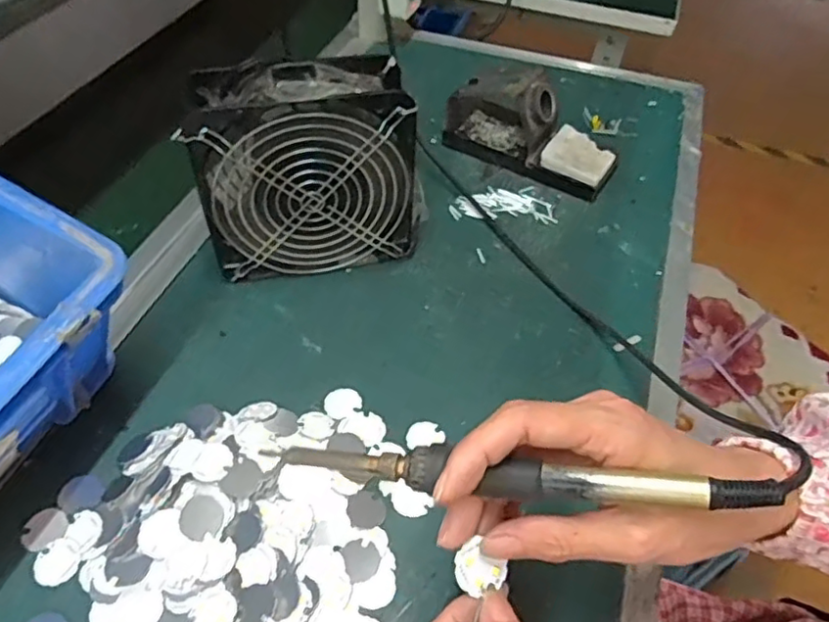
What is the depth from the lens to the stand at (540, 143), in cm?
57.9
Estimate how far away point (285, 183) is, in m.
0.426
